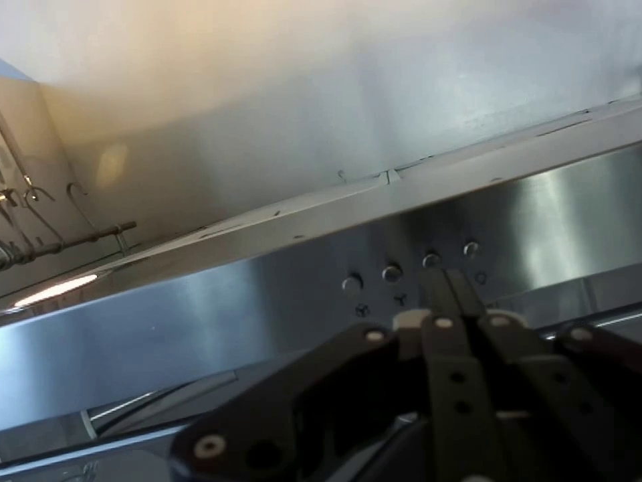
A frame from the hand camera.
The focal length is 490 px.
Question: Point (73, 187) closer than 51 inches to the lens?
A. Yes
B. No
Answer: A. Yes

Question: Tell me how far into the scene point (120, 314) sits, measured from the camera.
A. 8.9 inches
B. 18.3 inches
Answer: A. 8.9 inches

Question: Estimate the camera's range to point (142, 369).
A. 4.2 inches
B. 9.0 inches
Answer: B. 9.0 inches

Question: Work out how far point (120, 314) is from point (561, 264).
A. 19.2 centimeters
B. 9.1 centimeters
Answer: A. 19.2 centimeters

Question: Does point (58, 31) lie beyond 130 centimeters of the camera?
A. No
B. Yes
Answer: A. No

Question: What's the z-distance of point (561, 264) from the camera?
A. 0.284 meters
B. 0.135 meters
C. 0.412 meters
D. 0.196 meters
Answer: D. 0.196 meters

